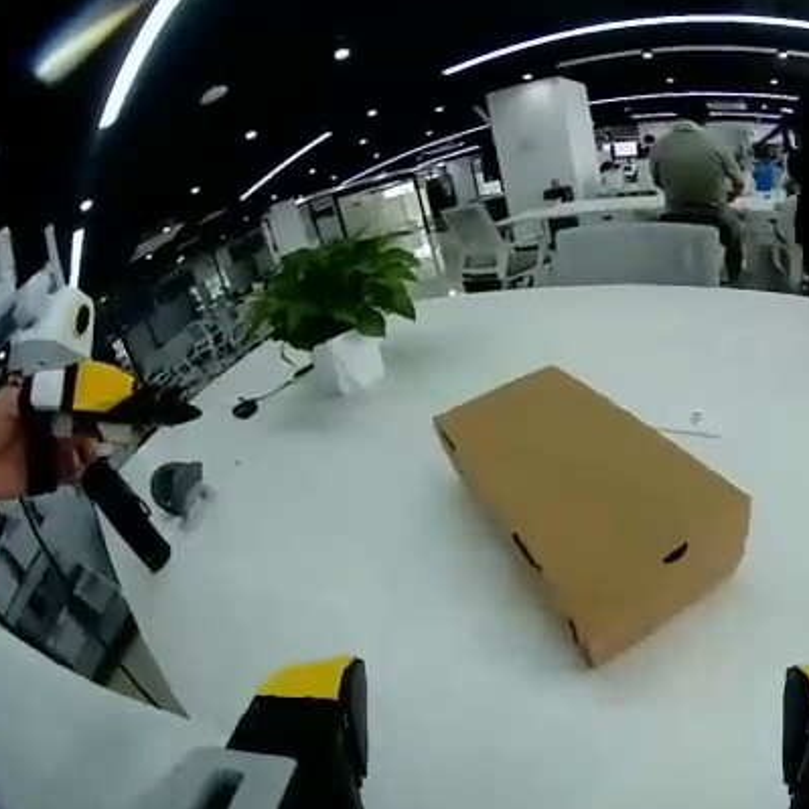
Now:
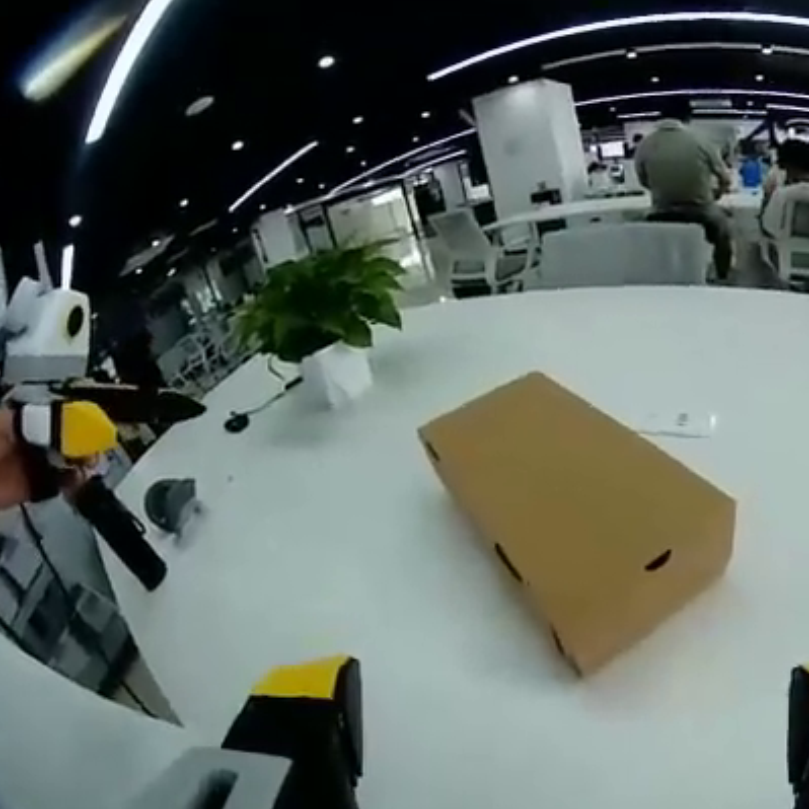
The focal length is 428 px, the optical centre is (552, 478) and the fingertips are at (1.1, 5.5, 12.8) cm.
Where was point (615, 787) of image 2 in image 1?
[622, 779]
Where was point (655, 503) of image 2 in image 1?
[672, 498]
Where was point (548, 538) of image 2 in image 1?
[566, 528]
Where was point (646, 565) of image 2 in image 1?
[664, 557]
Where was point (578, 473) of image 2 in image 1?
[596, 466]
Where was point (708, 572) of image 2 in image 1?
[721, 568]
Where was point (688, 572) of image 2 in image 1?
[702, 567]
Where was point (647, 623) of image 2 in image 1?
[660, 616]
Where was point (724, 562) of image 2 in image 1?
[737, 558]
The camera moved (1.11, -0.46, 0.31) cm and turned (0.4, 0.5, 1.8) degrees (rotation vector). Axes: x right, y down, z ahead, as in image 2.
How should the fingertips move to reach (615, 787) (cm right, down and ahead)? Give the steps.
Match in image 1: (622, 779)
Lens distortion: too large to triangulate
Estimated depth ~ 23.1 cm
Right of the camera ~ 4.2 cm
Down from the camera ~ 20.9 cm
Offset = (right, down, depth) - fingertips = (4.2, 20.9, 23.1) - (1.1, 5.5, 12.8) = (3.1, 15.4, 10.3) cm
Is that point where the fingertips would close? no
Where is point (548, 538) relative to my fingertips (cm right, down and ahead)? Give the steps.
Match in image 1: (566, 528)
Lens distortion: small
Without the rotation = (566, 528) rotated by (-0.4, -0.5, -1.8) degrees = (564, 531)
Parallax in x = 564 - 548 = 16 px
Pixels from centre = 564 - 552 = 12 px
Depth = (focal length * move right - pixels from centre * move ahead) / parallax = (428 * 1.11 - 12 * 0.31) / 16 = (475.08 - 3.72) / 16 = 471.36 / 16 = 29.5 cm
Right of the camera = (x - centre x) * depth / focal length = (548 - 552) * 29.5 / 428 = -0.3 cm
Down from the camera = (y - centre y) * depth / focal length = (538 - 478) * 29.5 / 428 = 4.1 cm
Offset = (right, down, depth) - fingertips = (-0.3, 4.1, 29.5) - (1.1, 5.5, 12.8) = (-1.4, -1.4, 16.7) cm
Is that point where the fingertips would close? no
